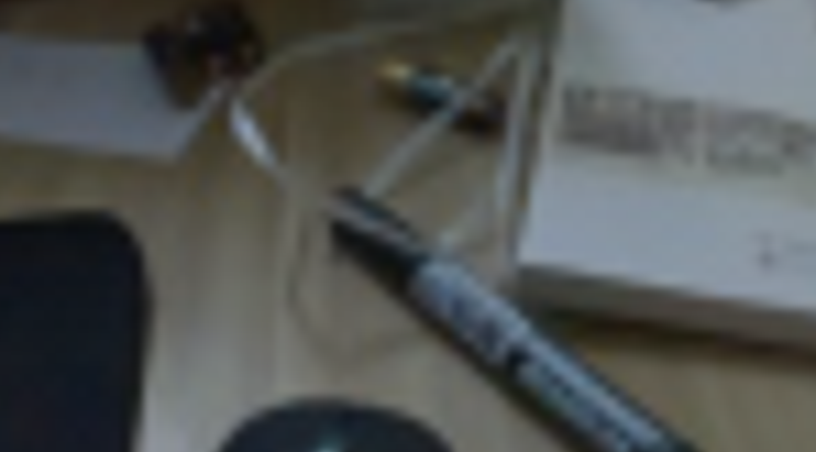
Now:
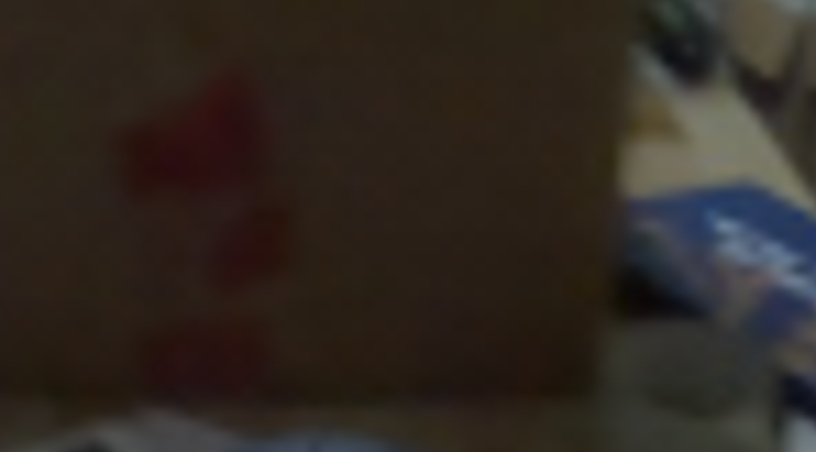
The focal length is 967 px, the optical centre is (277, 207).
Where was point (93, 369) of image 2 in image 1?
out of view
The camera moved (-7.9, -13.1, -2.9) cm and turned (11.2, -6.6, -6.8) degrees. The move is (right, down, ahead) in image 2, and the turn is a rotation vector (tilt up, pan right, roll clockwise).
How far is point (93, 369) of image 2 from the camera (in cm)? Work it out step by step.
Match in image 1: out of view, so can't triangulate
Depth by eye ≈ 52.3 cm
